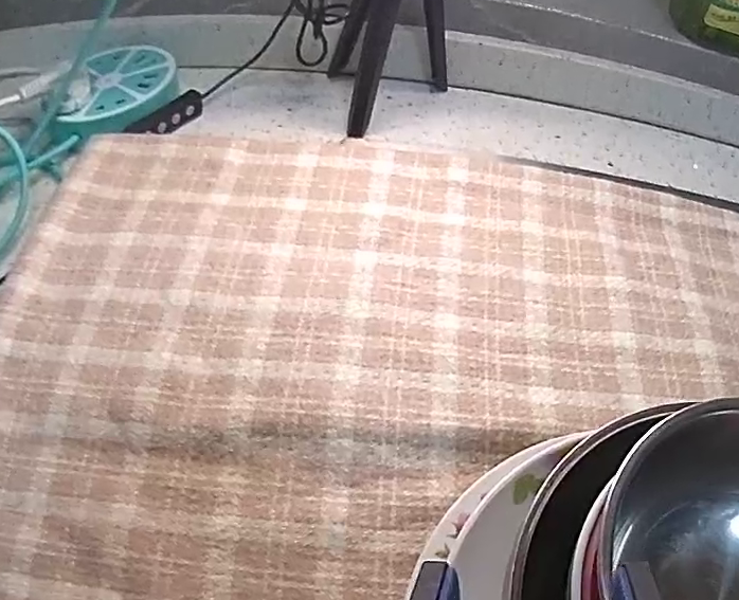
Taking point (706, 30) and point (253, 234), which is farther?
point (706, 30)

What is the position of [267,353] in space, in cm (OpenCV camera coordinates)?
(-5.0, 2.5, 31.3)

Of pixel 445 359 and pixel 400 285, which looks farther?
pixel 400 285

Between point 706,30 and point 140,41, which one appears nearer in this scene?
point 706,30

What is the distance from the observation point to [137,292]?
337mm

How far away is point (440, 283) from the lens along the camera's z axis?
34.7 cm

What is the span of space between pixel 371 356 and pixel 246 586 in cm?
12.3

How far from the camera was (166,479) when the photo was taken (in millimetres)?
273

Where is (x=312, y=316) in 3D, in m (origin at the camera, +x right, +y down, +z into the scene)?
(-0.028, 0.008, 0.327)

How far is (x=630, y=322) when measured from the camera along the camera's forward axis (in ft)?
1.09

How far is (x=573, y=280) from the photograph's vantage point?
1.156 feet

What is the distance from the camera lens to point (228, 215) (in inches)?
14.79

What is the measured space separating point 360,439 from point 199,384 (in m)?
0.08

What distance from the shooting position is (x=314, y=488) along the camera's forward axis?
272 mm

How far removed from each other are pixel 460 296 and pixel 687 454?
0.624 ft

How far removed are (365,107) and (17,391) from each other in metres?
0.30

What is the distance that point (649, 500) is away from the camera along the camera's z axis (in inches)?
6.20

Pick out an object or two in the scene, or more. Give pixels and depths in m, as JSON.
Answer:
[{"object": "cloth-covered counter", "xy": [295, 366], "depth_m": 0.308}]
